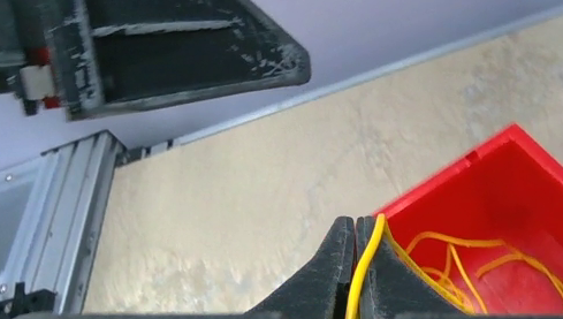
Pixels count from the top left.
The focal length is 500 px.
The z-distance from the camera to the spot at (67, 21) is 14.4cm.
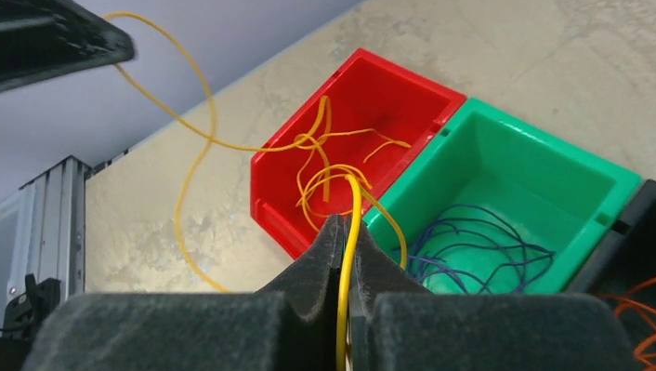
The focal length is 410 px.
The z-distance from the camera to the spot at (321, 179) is 39.2cm.
